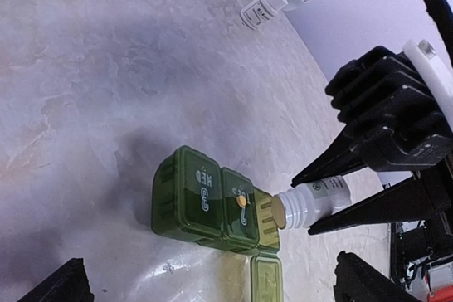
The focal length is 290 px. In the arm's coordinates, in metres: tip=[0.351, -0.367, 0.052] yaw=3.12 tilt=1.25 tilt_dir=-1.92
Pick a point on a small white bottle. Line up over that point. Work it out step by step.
Small white bottle: pixel (267, 5)
Going straight down, the gripper lands at: (145, 286)
Error right in the image ≈ 0.104 m
Error up in the image ≈ 0.319 m
Image right, in the arm's axes = (cos(yaw), sin(yaw)) = (cos(3.12), sin(3.12)) = (-1.000, 0.022)
Image up, in the arm's axes = (-sin(yaw), cos(yaw)) = (-0.022, -1.000)
Move = error right * image right + error up * image up = 0.104 * (-1.000, 0.022) + 0.319 * (-0.022, -1.000) = (-0.111, -0.317) m
New position = tip + move = (0.351, -0.367) + (-0.111, -0.317) = (0.240, -0.684) m
Length of the move = sqrt((-0.111)^2 + (-0.317)^2) = 0.336 m
Lined up to begin with (within 0.02 m)? 0.336 >= 0.02, so no
